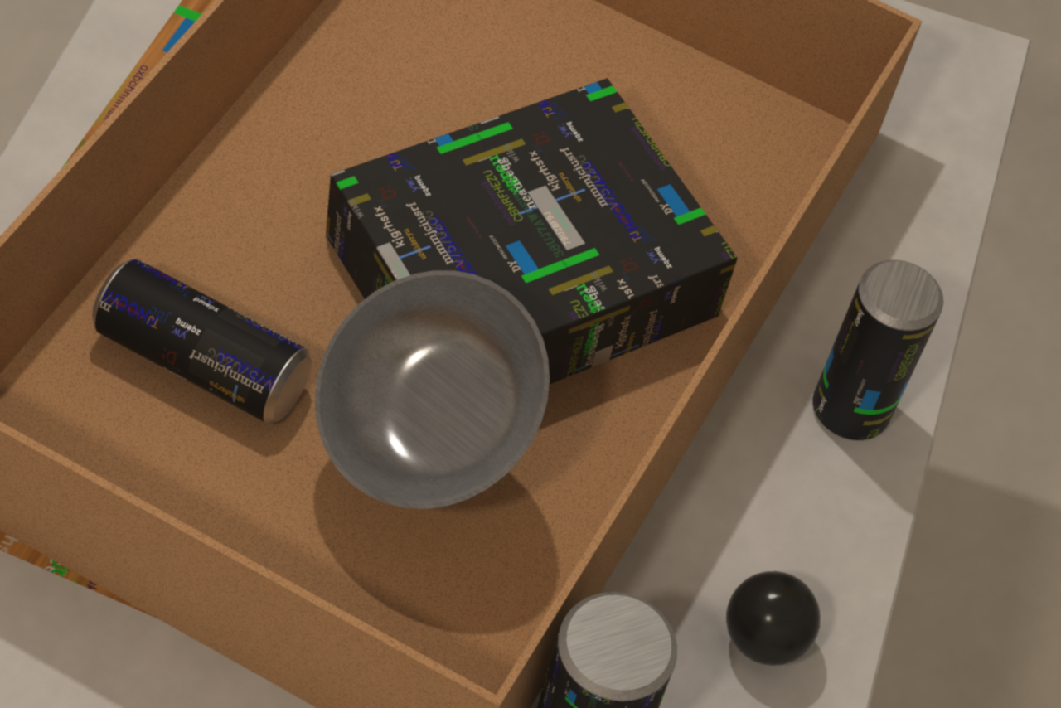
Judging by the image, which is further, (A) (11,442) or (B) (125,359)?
(B) (125,359)

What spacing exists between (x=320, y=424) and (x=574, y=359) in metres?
0.191

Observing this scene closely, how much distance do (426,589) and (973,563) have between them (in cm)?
93.1

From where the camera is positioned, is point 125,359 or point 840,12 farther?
point 840,12

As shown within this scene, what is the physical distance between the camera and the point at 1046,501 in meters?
2.204

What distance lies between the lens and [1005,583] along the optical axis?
2.145 meters

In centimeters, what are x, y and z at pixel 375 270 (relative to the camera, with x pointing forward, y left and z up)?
(144.0, 10.0, 5.3)

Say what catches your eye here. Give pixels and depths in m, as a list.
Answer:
- bowl (432, 389): 1.371 m
- box (544, 225): 1.448 m

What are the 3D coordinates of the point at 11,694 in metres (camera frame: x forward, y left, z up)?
(1.293, 0.299, -0.196)

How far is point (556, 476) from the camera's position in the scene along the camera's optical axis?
1.420 m

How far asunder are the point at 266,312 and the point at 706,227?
11.51 inches

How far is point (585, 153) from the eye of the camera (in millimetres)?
1486

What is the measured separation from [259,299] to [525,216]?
7.20 inches

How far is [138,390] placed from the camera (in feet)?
4.650

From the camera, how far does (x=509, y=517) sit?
1398mm

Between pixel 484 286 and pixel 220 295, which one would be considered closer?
pixel 484 286

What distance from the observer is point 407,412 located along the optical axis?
54.00 inches

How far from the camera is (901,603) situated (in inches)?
83.35
